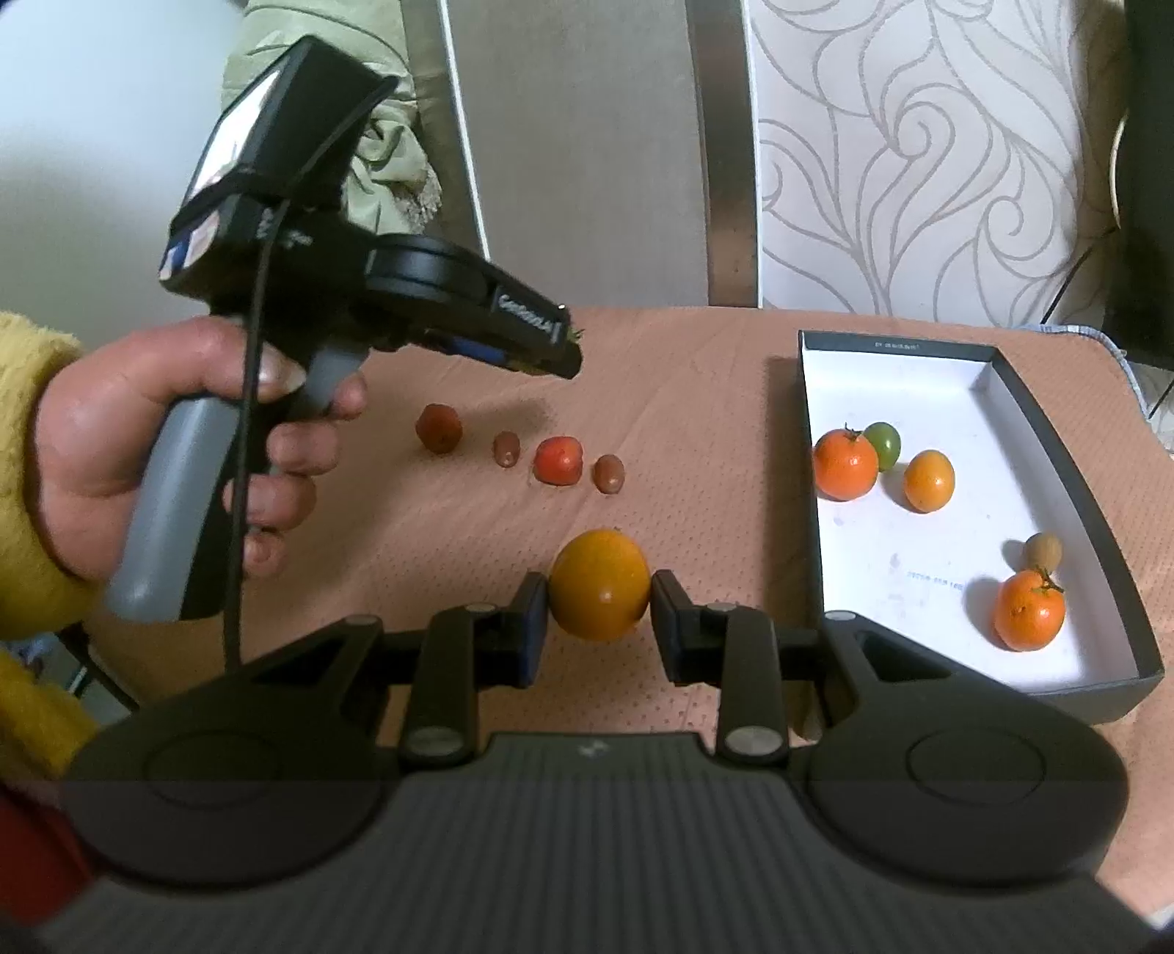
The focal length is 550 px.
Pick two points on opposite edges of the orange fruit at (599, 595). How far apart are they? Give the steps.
Real size ≈ 3.0 cm
Opposite edges: (599, 529), (599, 641)
Size in pixels = 641 − 529 = 112 px
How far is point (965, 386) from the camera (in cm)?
36.3
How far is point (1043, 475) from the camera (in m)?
0.26
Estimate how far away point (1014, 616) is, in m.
0.18
